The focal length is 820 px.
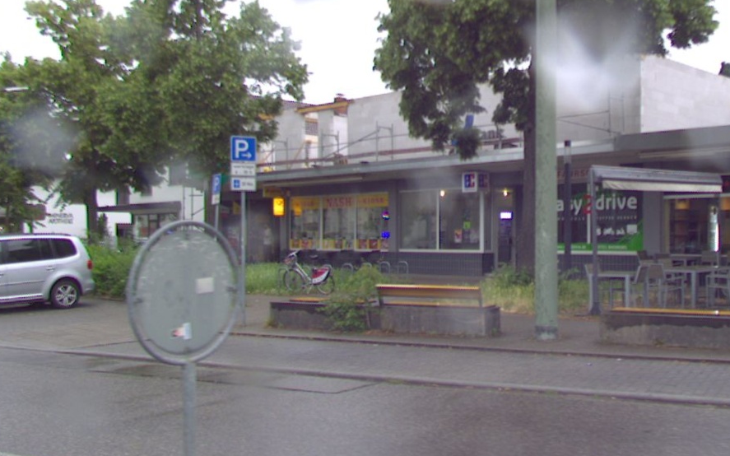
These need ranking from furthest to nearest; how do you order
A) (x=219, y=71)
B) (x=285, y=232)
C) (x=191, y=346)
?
(x=285, y=232) → (x=219, y=71) → (x=191, y=346)

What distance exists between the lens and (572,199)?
2812 cm

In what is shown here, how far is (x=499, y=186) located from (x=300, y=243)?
10598 millimetres

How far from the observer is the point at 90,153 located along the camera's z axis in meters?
30.5

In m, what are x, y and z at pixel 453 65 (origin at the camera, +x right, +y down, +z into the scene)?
(1.83, -3.23, 16.70)

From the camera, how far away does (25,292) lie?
60.7ft

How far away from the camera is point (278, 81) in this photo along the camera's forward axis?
2576 cm

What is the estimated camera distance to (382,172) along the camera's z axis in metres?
27.7

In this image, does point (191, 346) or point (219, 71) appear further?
point (219, 71)

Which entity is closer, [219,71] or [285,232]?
[219,71]

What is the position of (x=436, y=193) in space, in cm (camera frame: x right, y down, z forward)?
(251, -116, 2787)

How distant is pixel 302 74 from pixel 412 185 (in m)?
5.76

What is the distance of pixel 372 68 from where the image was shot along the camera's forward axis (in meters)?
18.0

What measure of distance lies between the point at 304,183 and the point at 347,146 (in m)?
4.85

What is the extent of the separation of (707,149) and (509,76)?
5129 millimetres

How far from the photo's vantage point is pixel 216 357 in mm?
11576

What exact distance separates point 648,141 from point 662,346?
11.0m

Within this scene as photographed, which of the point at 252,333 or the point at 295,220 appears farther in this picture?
the point at 295,220

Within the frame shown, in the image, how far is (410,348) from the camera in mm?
11440

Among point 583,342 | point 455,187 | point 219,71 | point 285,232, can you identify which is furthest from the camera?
point 285,232

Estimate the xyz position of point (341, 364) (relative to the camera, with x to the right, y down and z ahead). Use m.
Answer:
(-0.27, 1.68, 10.57)

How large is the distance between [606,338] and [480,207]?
1575cm

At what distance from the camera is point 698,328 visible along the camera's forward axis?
1016 cm
